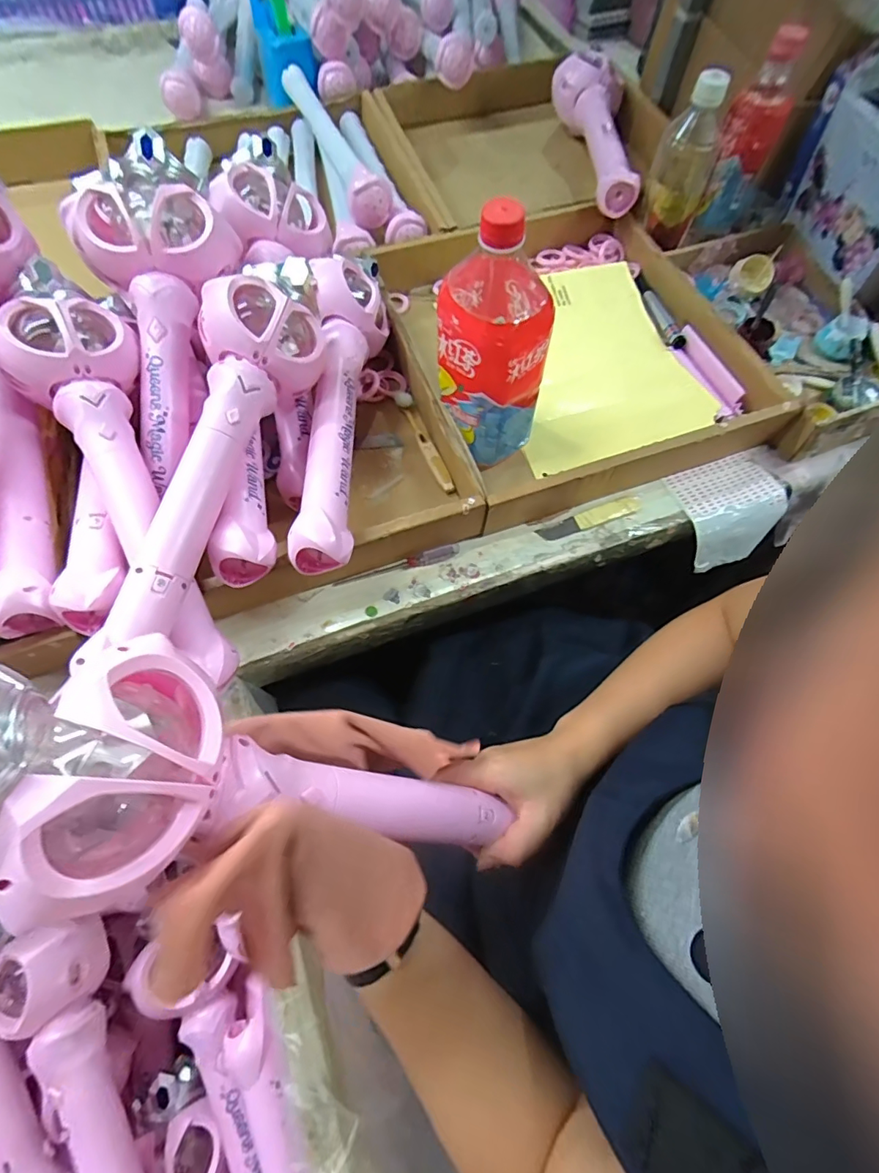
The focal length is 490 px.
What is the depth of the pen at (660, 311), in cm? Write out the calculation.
Edges: (634, 277), (683, 349)
Physical size parallel to the image plane ≈ 10.6 cm
Size in pixels = √((683 - 634)² + (349 - 277)²) = 87 px
Distance = focal length · physical size / size in pixels = 490 · 10.6 / 87 = 59.7 cm
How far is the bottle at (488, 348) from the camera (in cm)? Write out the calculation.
Edges: (492, 199), (500, 461)
Physical size parallel to the image plane ≈ 23.1 cm
Size in pixels = √((500 - 492)² + (461 - 199)²) = 262 px
Distance = focal length · physical size / size in pixels = 490 · 23.1 / 262 = 43.2 cm
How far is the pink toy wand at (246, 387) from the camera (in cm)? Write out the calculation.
Edges: (290, 257), (158, 636)
Physical size parallel to the image plane ≈ 29.8 cm
Size in pixels = √((290 - 158)² + (636 - 257)²) = 401 px
Distance = focal length · physical size / size in pixels = 490 · 29.8 / 401 = 36.4 cm
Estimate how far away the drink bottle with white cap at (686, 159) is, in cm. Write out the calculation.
Edges: (720, 67), (660, 248)
Physical size parallel to the image plane ≈ 22.2 cm
Size in pixels = √((720 - 660)² + (248 - 67)²) = 191 px
Distance = focal length · physical size / size in pixels = 490 · 22.2 / 191 = 57.0 cm
